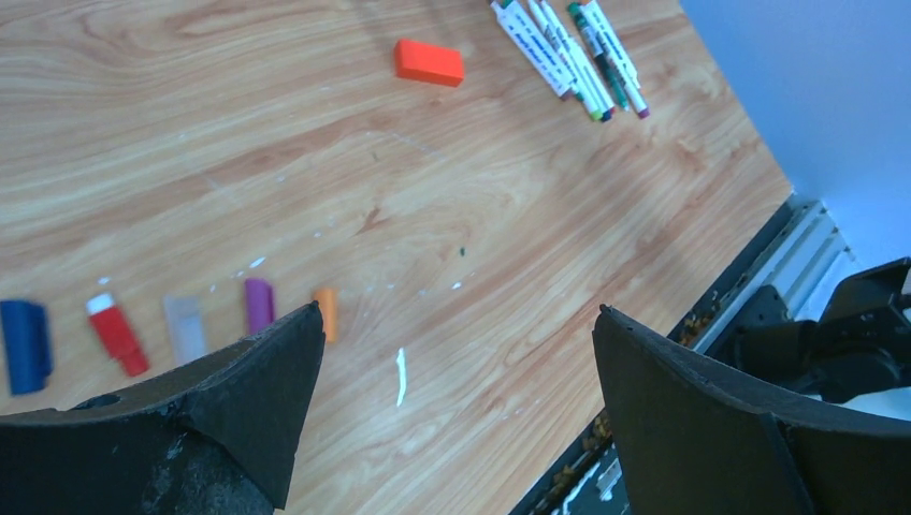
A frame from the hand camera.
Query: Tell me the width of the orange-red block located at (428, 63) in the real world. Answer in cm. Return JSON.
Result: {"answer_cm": 3}
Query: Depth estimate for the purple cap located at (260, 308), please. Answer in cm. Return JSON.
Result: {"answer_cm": 25}
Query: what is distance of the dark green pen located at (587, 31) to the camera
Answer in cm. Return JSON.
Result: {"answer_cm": 45}
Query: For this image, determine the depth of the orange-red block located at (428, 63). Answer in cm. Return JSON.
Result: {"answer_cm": 34}
